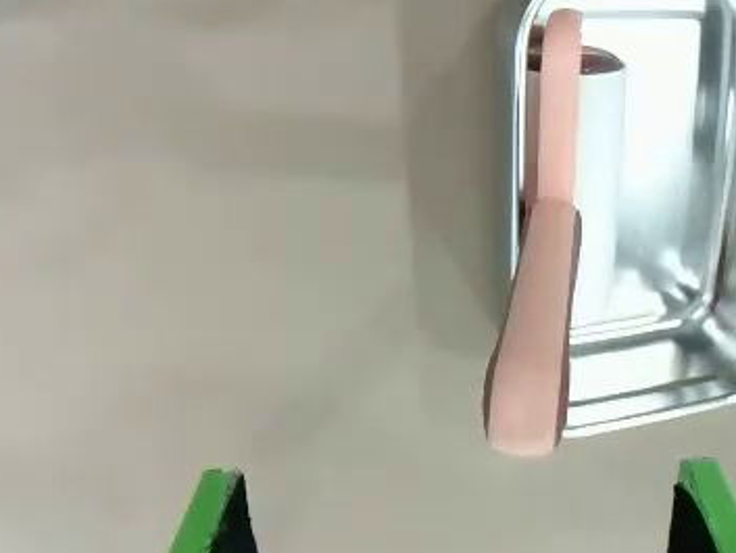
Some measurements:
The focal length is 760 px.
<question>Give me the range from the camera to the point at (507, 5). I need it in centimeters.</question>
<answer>It's 27.3 cm away.</answer>
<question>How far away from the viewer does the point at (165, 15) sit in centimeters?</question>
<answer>I'd estimate 26.0 cm.</answer>
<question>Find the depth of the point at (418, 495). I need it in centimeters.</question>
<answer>About 37.4 cm from the camera.</answer>
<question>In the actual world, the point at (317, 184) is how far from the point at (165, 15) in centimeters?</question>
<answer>8.8 cm or so.</answer>
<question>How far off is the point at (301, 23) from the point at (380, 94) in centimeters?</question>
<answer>I get 4.1 cm.</answer>
